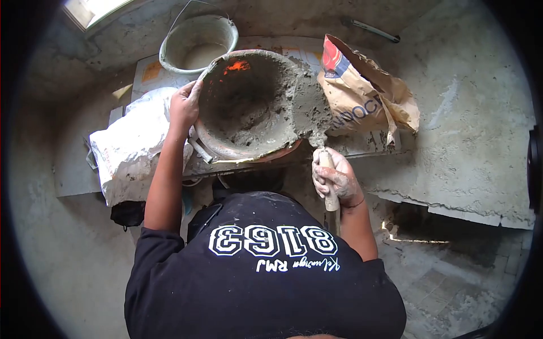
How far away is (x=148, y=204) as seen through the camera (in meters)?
0.301

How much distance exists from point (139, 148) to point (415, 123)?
2.621ft

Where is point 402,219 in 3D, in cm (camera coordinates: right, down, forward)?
(157.0, 61.8, 165.5)

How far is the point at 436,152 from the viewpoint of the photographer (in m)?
0.461

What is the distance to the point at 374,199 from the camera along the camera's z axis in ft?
5.341

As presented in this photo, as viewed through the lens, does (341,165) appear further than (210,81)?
No

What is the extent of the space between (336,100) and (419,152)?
18.96 inches

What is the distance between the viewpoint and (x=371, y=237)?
0.345 metres

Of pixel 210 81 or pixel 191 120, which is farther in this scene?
pixel 210 81

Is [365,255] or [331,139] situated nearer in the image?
[365,255]

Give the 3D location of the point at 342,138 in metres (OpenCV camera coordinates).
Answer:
(0.254, -0.115, 0.610)

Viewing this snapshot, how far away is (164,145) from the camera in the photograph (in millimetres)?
320

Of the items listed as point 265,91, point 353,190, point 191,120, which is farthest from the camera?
point 265,91

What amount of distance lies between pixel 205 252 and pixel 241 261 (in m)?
0.054

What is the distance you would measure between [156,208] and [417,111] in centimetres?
78.9

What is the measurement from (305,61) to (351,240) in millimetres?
633

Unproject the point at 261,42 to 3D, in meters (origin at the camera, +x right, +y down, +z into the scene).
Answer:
(-0.051, -0.500, 0.556)

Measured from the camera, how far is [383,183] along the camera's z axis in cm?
84.0

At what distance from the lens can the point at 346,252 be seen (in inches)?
9.51

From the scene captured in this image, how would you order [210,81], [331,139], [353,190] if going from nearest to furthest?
[353,190], [210,81], [331,139]

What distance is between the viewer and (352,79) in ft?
1.200

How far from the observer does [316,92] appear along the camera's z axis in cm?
31.3

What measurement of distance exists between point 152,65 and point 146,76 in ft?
0.187
